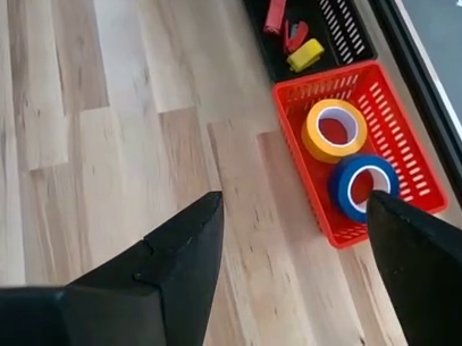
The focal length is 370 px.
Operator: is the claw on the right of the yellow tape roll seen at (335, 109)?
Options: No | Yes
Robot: No
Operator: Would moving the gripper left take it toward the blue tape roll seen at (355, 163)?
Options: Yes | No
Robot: No
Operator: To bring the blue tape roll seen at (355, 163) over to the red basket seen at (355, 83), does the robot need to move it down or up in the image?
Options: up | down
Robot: up
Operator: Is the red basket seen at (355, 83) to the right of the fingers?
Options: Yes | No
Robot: Yes
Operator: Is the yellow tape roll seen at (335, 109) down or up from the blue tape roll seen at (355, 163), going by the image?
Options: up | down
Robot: up
